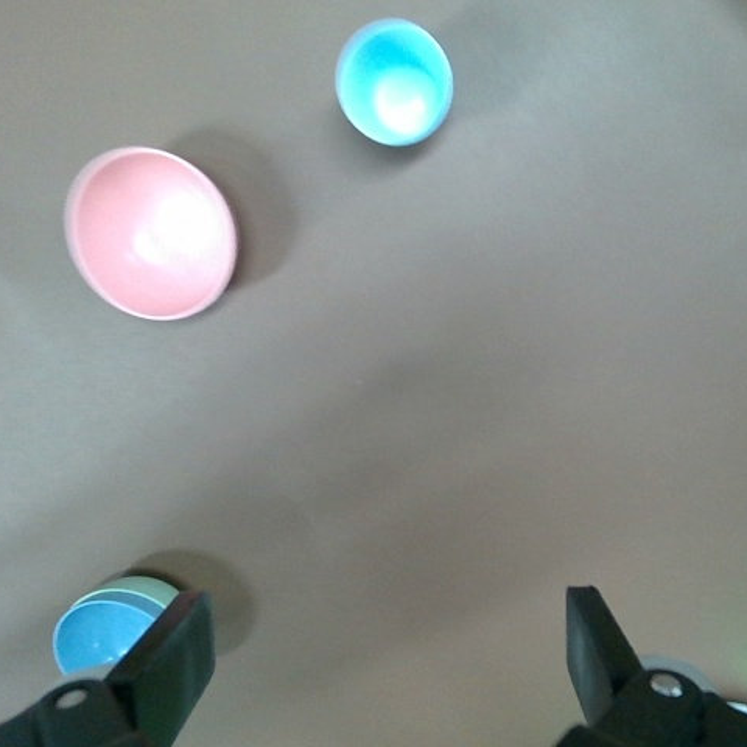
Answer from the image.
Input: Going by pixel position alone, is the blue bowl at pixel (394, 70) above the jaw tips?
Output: Yes.
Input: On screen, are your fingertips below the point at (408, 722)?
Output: No.
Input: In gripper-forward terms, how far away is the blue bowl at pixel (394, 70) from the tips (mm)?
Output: That'd be 334 mm.
